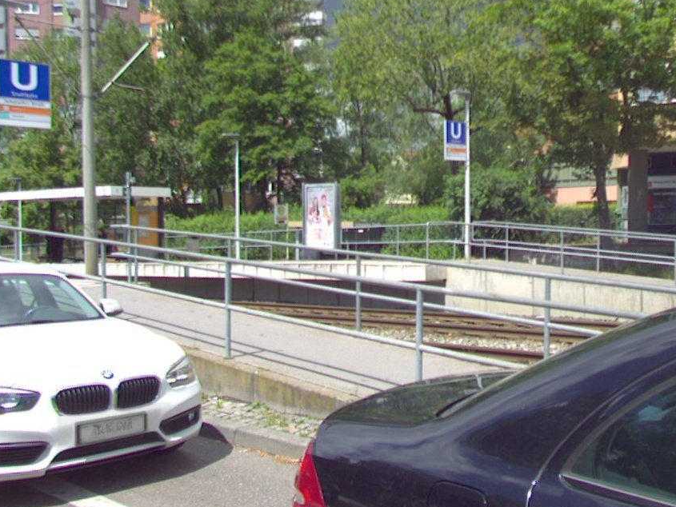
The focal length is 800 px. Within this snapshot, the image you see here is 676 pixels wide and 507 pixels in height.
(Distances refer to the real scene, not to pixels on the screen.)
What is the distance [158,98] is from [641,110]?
36410 mm

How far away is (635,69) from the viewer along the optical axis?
2274 centimetres

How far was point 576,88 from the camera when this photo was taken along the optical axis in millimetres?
24541

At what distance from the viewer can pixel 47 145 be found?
57.6 metres

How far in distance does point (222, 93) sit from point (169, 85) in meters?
4.42

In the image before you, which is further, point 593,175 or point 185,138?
point 185,138

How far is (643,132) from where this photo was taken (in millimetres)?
24811

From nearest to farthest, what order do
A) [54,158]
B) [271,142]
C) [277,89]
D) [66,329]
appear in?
[66,329], [271,142], [277,89], [54,158]

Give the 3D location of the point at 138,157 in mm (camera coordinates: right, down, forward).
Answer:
(-13768, -6463, 56952)

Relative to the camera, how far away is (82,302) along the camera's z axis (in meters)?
6.75

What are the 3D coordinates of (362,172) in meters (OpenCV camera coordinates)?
(2.07, -6.40, 64.39)

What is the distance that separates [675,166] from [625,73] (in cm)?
892

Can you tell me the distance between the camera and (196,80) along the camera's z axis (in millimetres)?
58475

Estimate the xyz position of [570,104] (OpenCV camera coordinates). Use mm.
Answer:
(7465, -4657, 24937)

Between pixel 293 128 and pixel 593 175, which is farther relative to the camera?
pixel 293 128

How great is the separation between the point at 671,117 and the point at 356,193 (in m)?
28.9

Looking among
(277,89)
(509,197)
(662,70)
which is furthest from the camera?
(277,89)

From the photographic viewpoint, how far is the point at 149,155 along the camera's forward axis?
54.7 m

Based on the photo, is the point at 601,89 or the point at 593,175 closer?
the point at 601,89

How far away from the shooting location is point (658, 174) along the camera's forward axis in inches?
1187

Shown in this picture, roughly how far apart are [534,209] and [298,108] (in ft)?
93.5

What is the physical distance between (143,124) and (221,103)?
6.54m

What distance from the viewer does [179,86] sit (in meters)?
54.2
